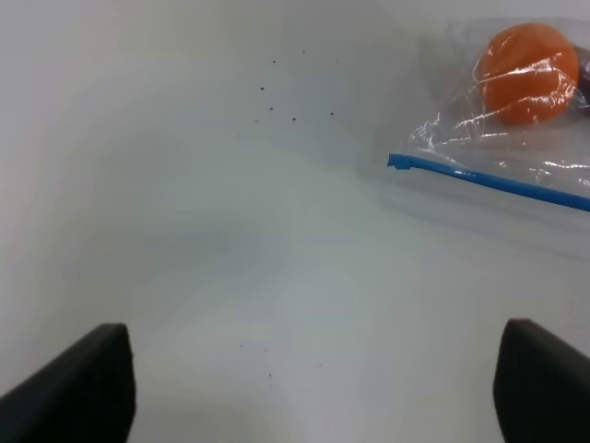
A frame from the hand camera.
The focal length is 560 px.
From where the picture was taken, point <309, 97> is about 17.3in away.
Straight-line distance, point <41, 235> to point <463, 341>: 11.6in.
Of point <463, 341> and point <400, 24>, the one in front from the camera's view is point <463, 341>.
